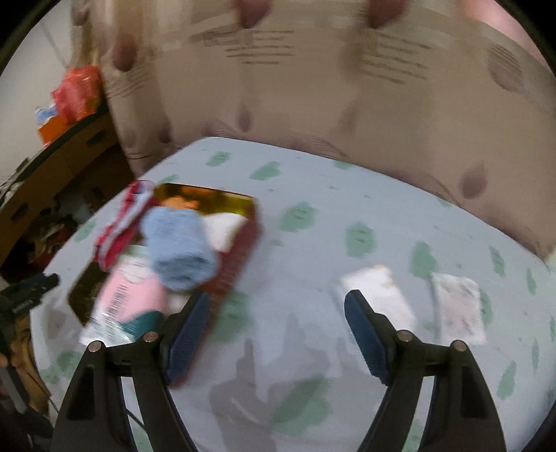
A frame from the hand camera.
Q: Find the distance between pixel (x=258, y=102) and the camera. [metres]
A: 0.392 metres
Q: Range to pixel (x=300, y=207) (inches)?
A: 12.4 inches
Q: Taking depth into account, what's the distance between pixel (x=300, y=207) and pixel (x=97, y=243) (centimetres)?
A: 28.4 centimetres
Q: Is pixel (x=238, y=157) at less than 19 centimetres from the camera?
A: no
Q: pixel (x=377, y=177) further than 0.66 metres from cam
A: no
